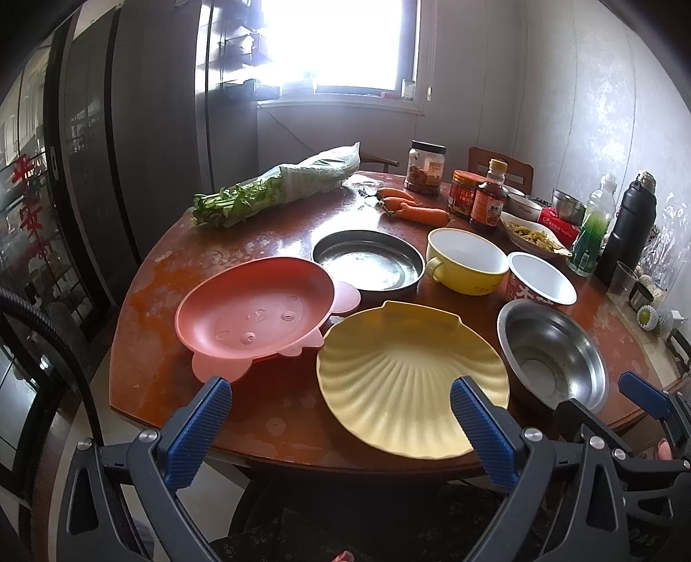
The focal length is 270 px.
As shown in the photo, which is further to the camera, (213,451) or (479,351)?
(479,351)

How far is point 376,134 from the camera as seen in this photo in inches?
49.08

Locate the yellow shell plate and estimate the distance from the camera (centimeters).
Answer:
(410, 378), 20.7 centimeters

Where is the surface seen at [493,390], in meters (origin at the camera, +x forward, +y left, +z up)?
(0.181, -0.122, -0.071)

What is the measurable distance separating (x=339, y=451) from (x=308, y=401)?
0.046m

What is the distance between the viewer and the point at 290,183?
1.457 feet

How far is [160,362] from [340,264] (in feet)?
0.781

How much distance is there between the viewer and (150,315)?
241 mm

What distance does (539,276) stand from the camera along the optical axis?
0.961 ft

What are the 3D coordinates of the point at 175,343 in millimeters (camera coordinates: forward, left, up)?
(218, 163, -40)

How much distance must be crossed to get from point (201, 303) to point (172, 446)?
0.200m

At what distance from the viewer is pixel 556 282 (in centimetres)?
27.4

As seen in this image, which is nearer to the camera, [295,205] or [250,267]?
[250,267]

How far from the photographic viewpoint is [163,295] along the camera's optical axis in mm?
267

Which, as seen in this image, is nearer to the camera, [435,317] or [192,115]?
[435,317]

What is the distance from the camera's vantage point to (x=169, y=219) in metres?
0.885

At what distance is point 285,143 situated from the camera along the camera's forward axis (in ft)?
4.158

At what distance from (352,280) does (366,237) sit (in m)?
0.091
